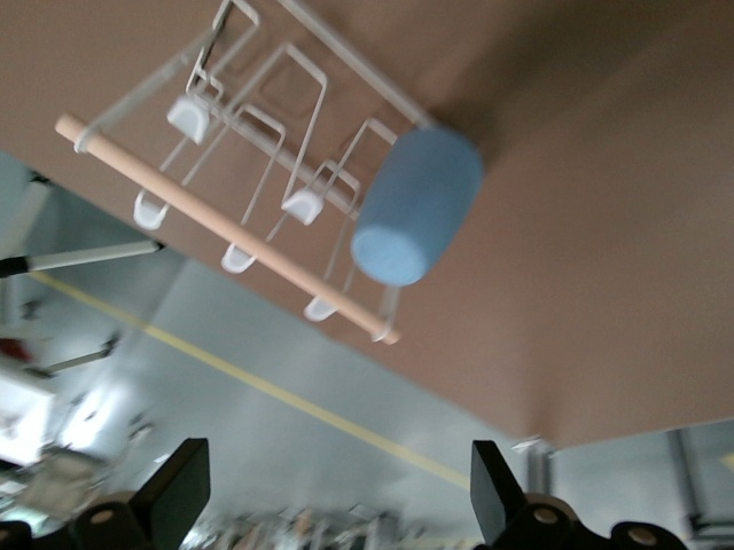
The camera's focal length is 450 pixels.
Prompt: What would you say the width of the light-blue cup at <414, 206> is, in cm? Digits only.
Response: 7.3

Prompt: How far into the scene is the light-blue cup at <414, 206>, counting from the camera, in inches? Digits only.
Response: 11.8

